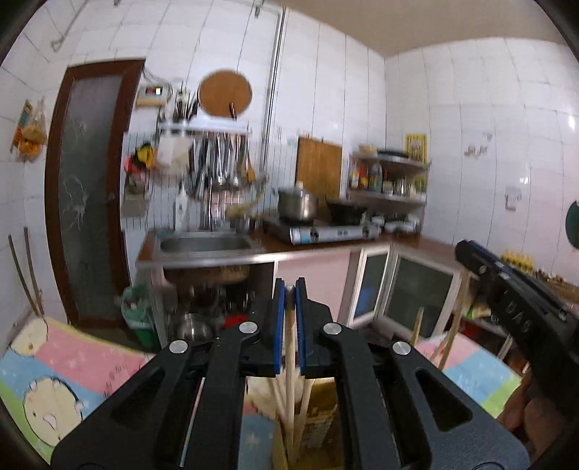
- the yellow utensil holder at pixel (322, 408) camera range: 16cm
- depth order the steel sink at pixel (206, 244) vs the pot at pixel (300, 208) - farther: the pot
- closer: the point at (410, 86) or the point at (242, 186): the point at (242, 186)
- measured depth of the point at (172, 265): 77cm
